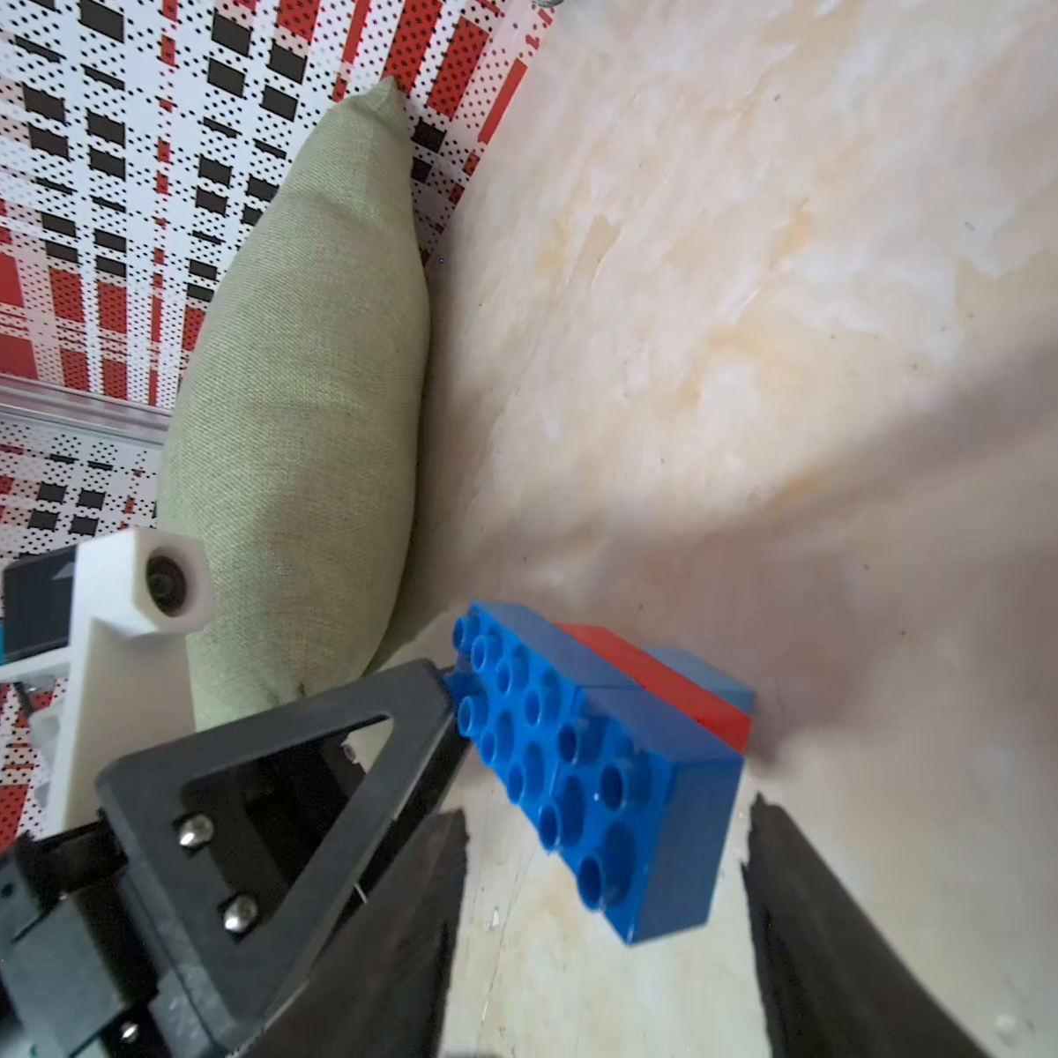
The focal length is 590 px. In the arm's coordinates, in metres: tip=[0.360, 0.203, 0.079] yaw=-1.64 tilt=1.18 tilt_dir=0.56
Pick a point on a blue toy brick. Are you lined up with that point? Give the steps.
Blue toy brick: pixel (612, 769)
Spot straight below the gripper: (682, 851)
Gap right in the image ~ -0.011 m
Gap up in the image ~ 0.013 m
Image right, in the arm's axes = (cos(yaw), sin(yaw)) = (cos(-1.64), sin(-1.64)) = (-0.069, -0.998)
Image up, in the arm's axes = (-sin(yaw), cos(yaw)) = (0.998, -0.069)
Move = gap right * image right + gap up * image up = -0.011 * (-0.069, -0.998) + 0.013 * (0.998, -0.069) = (0.014, 0.010) m
Target = tip + move = (0.360, 0.203) + (0.014, 0.010) = (0.374, 0.213) m
Distance to move = sqrt(0.014**2 + 0.010**2) = 0.017 m
Lined up (within 0.02 m)? 0.017 < 0.02, so yes
